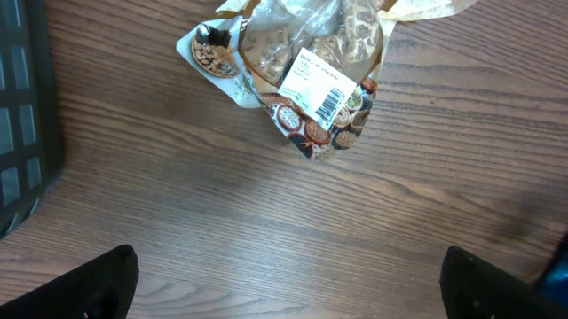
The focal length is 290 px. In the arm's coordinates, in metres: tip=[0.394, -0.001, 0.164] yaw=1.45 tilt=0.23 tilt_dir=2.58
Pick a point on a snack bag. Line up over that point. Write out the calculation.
Snack bag: at (290, 52)
Spot straight below the gripper: (265, 150)
Gap right in the picture ≈ 0.016 m
Gap up in the picture ≈ 0.079 m
Picture right, in the arm's axes = (cos(yaw), sin(yaw)) = (cos(1.45), sin(1.45)) = (0.121, 0.993)
Picture up, in the arm's axes = (-sin(yaw), cos(yaw)) = (-0.993, 0.121)
Move = gap right * picture right + gap up * picture up = 0.016 * (0.121, 0.993) + 0.079 * (-0.993, 0.121) = (-0.077, 0.025) m
Target = tip + move = (0.394, -0.001) + (-0.077, 0.025) = (0.317, 0.024) m
Distance to move = sqrt((-0.077)^2 + 0.025^2) = 0.081 m
Lined up before moving (within 0.02 m)? 0.081 >= 0.02, so no
